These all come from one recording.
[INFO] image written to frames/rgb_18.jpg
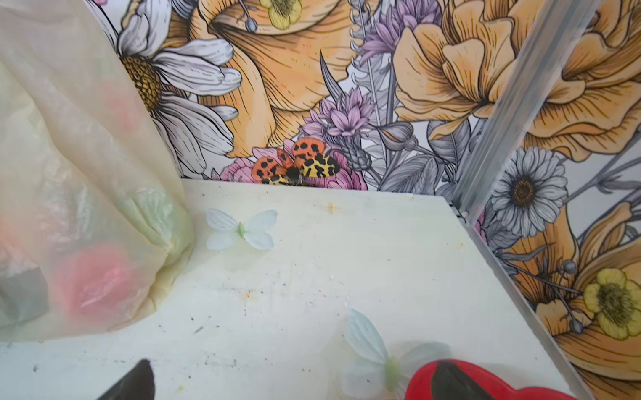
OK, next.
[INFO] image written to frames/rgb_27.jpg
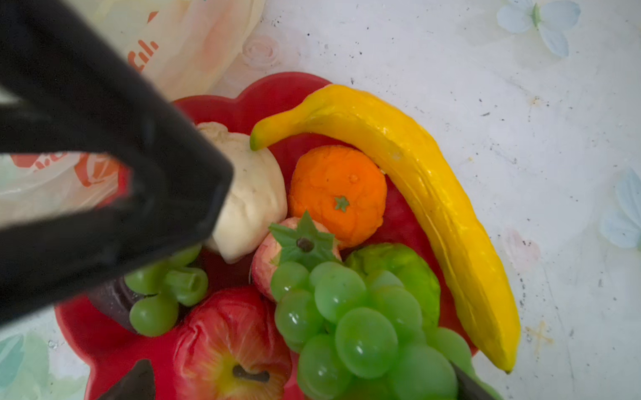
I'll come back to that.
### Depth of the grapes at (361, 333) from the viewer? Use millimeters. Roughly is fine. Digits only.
81

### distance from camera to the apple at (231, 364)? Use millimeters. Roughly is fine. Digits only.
130

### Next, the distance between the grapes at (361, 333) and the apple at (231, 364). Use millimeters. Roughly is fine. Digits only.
83

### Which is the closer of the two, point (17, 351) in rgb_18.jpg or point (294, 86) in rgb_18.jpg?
point (17, 351) in rgb_18.jpg

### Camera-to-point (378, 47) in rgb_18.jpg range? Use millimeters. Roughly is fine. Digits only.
408

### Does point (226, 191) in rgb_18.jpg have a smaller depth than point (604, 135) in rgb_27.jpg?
no

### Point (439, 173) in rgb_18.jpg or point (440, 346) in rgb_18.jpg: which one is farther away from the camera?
point (439, 173) in rgb_18.jpg

